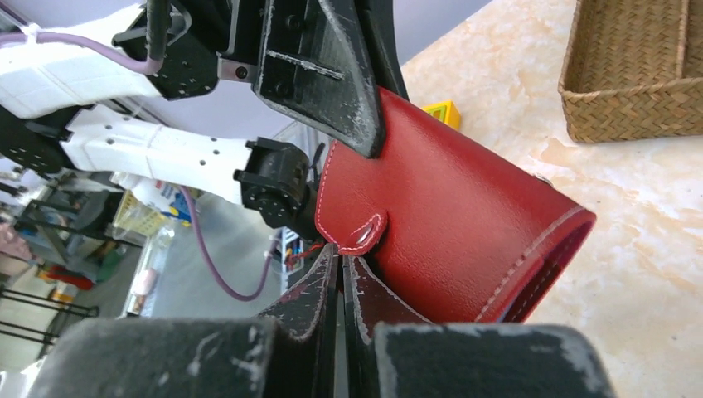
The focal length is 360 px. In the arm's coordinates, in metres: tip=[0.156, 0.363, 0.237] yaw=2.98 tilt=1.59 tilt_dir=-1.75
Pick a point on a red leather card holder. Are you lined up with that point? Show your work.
Red leather card holder: at (469, 234)
Spot straight below the gripper: (503, 378)
Gap right in the picture ~ 0.055 m (measured in the arm's xy plane; from this camera angle, the point appears left of the landing spot)
Gap up in the picture ~ -0.023 m (measured in the arm's xy plane; from this camera angle, the point appears above the landing spot)
Picture right, in the arm's axes = (cos(yaw), sin(yaw)) = (cos(2.98), sin(2.98)) = (-0.987, 0.161)
Picture up, in the arm's axes = (-sin(yaw), cos(yaw)) = (-0.161, -0.987)
Move = gap right * picture right + gap up * picture up = 0.055 * (-0.987, 0.161) + (-0.023) * (-0.161, -0.987) = (-0.051, 0.032) m
Goal = tip + move = (0.156, 0.363) + (-0.051, 0.032) = (0.105, 0.395) m
Length of the move = sqrt((-0.051)**2 + 0.032**2) = 0.060 m
Lined up (within 0.02 m)? 0.060 >= 0.02, so no
